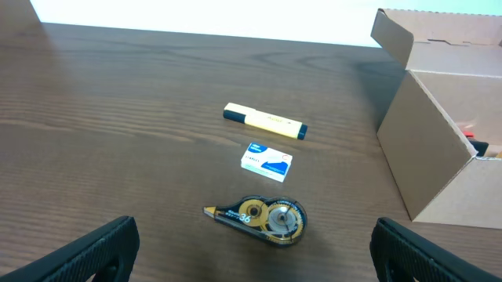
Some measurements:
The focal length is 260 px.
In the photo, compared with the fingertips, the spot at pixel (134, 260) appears lower.
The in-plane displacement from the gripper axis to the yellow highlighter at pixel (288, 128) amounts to 0.046 meters to the right and 0.060 meters down.
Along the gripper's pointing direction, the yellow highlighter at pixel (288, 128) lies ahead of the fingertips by 0.239 meters.
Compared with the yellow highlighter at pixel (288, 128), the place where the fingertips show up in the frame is lower.
